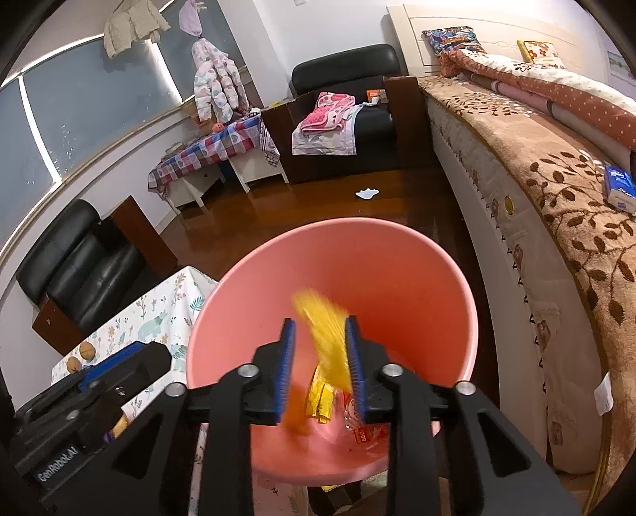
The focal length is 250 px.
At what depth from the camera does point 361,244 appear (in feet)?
0.77

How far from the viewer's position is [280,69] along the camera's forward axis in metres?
1.47

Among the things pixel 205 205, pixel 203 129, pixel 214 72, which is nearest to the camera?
pixel 214 72

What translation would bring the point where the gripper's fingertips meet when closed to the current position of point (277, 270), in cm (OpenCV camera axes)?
(-4.5, -2.7, 12.4)

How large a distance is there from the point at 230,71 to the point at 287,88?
486 millimetres

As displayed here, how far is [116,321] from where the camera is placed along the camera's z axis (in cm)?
29.1

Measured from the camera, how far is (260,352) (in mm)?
92

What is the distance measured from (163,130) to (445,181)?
2.43 metres

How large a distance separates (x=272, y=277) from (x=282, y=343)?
16.0 centimetres

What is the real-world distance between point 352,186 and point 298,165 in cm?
38.4

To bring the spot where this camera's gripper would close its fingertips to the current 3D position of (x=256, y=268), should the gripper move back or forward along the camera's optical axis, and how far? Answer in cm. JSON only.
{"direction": "forward", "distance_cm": 11.3}

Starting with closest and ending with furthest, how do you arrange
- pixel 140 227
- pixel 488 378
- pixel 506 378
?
pixel 506 378 < pixel 488 378 < pixel 140 227

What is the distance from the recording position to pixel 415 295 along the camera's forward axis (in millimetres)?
218

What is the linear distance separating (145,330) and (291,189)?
4.596ft

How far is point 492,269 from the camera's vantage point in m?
0.48

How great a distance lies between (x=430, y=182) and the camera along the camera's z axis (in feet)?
3.63

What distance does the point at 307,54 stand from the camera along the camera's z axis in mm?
1407

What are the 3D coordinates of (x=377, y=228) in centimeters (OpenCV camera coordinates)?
(5.3, -3.0, 21.6)

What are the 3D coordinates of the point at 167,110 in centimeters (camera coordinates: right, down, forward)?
(-154.9, -154.5, 177.6)

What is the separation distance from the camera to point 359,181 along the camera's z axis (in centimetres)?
132.4

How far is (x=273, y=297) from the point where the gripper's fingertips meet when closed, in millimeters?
139

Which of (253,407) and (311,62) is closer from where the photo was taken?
(253,407)

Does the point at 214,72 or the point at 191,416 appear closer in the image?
the point at 191,416

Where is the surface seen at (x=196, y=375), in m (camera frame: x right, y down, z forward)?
(-0.096, 0.089, 0.160)

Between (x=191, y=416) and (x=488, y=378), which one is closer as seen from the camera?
(x=191, y=416)

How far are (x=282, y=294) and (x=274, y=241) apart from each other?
60 millimetres

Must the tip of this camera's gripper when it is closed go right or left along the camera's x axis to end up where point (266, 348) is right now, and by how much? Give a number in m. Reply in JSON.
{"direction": "left", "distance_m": 0.023}
